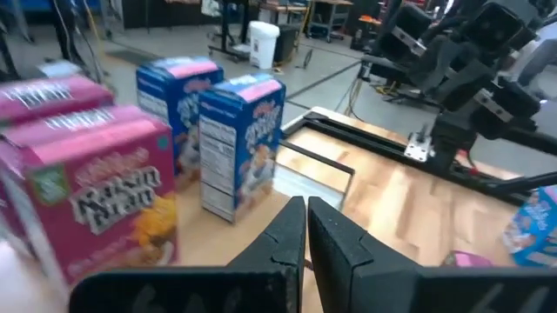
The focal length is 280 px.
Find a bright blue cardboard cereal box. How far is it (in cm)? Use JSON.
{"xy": [242, 103], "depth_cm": 20.6}
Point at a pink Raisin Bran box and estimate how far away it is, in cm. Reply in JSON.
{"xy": [88, 172], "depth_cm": 13.5}
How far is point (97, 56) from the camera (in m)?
3.400
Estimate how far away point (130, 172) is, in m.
0.155
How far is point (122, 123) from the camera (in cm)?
15.3
